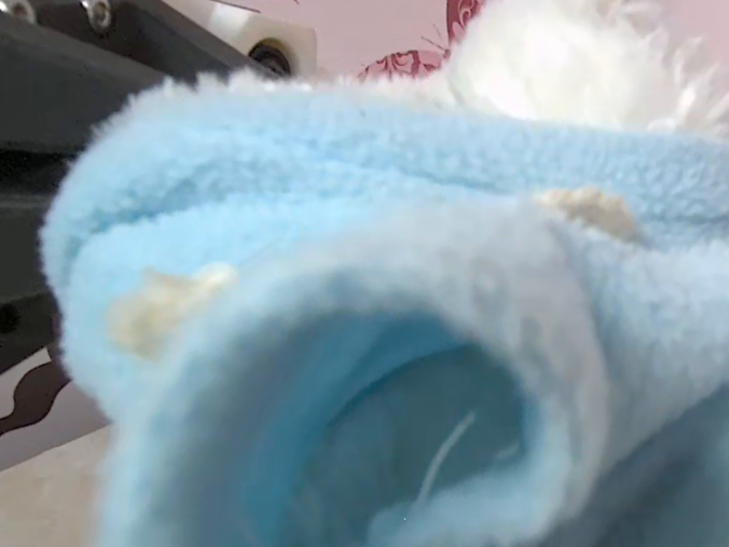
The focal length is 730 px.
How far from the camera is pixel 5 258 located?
14.2cm

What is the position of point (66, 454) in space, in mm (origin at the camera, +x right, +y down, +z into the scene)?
(-193, 121, 580)

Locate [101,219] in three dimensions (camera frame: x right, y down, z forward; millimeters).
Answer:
(-27, -5, 93)

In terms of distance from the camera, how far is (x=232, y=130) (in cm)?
8.6

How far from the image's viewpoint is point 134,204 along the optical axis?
3.55 inches

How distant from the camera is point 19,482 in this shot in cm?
56.5

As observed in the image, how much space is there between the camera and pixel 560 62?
0.336ft

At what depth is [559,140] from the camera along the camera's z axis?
0.086 metres

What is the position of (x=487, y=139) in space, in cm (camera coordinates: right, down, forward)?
(1.5, -1.5, 8.6)

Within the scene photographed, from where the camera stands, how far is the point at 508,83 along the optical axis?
4.11 inches

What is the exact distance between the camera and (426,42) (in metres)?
0.710

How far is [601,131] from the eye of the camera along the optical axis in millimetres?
87
